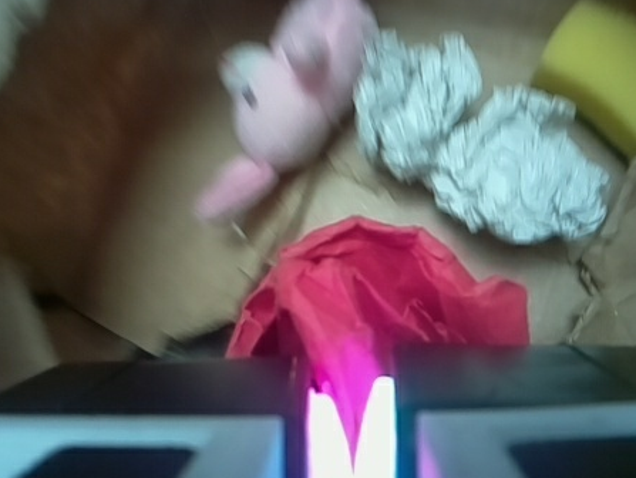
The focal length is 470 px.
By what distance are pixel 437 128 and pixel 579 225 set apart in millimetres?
51

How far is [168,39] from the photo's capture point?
0.204 metres

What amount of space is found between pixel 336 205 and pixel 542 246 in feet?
0.250

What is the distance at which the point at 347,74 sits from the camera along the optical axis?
150mm

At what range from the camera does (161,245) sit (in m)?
0.195

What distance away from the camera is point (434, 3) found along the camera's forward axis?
17.9 centimetres

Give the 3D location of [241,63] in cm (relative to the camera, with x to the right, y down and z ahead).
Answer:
(-2.5, -5.8, 15.2)

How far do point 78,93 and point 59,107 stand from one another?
1.0 centimetres

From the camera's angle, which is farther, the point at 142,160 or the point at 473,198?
the point at 142,160

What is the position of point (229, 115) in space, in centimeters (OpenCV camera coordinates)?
(-3.7, -5.1, 19.5)

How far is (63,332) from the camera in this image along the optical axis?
0.197m

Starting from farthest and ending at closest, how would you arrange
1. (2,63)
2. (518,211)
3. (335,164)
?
(335,164) > (518,211) > (2,63)

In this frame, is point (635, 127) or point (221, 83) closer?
point (635, 127)

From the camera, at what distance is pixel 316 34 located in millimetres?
142

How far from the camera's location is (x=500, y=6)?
0.171 meters

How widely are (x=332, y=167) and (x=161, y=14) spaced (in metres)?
0.104

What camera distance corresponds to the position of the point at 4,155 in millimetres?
167
